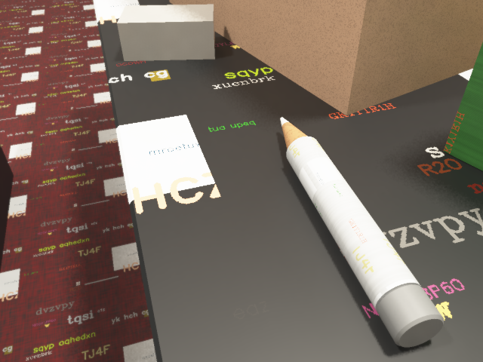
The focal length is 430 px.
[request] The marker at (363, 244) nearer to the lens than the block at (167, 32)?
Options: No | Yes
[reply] Yes
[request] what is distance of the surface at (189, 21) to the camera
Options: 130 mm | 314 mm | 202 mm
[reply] 314 mm
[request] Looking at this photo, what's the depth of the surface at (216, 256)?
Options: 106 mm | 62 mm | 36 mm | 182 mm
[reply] 182 mm
